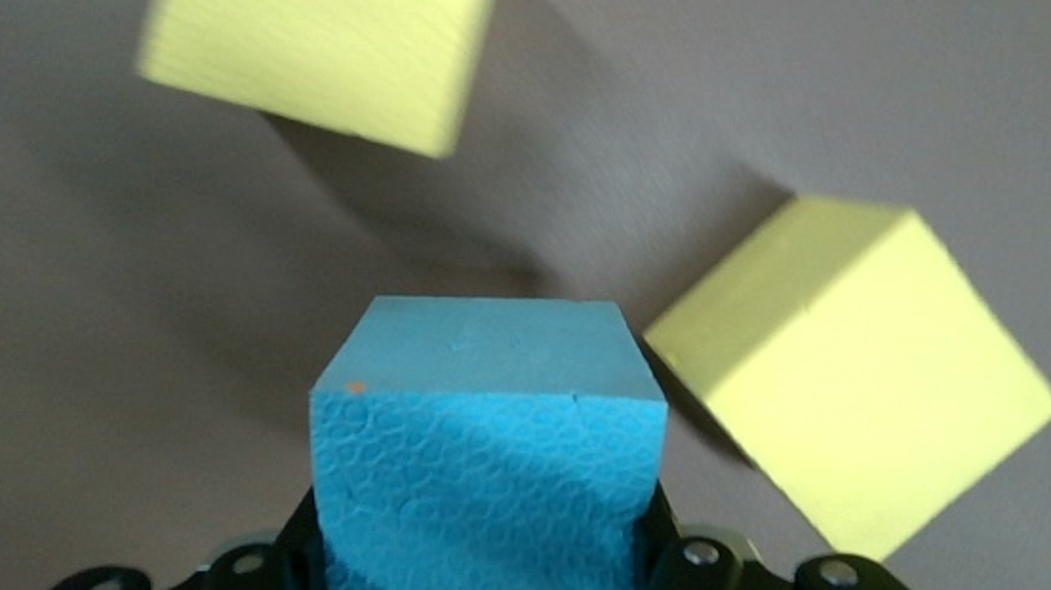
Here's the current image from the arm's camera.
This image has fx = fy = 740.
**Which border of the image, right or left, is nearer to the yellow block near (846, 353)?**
right

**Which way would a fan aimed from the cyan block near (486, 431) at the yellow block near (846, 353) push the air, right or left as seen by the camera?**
right

